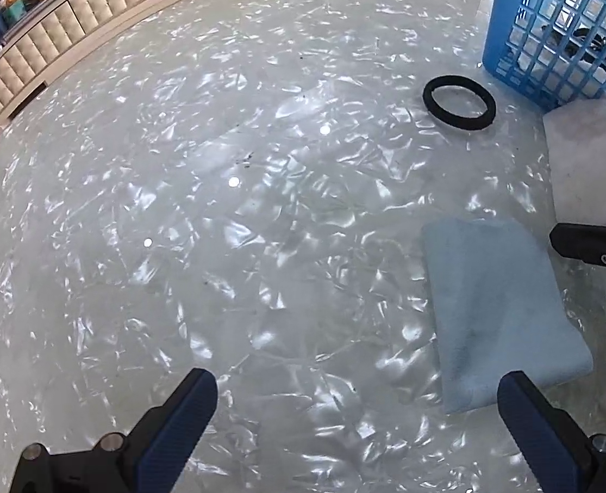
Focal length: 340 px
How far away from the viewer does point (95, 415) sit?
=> Approx. 133mm.
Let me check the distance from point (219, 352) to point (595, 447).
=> Approx. 142mm.
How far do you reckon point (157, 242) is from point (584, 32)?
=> Approx. 254mm.
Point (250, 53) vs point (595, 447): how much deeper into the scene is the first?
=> Approx. 173mm.
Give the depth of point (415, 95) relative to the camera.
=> Approx. 184mm.
